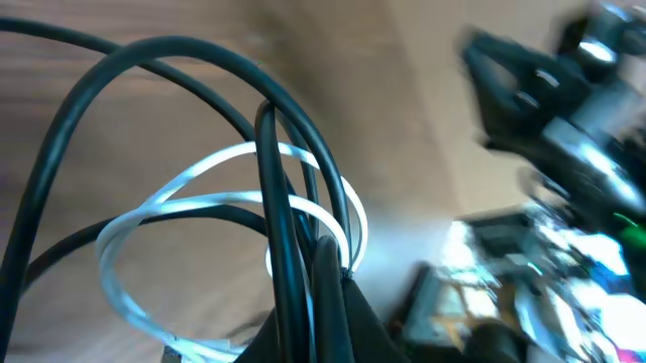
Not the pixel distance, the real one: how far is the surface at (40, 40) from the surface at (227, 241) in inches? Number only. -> 7.8
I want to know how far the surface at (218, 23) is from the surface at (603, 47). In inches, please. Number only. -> 13.6
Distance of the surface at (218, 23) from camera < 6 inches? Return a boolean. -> false
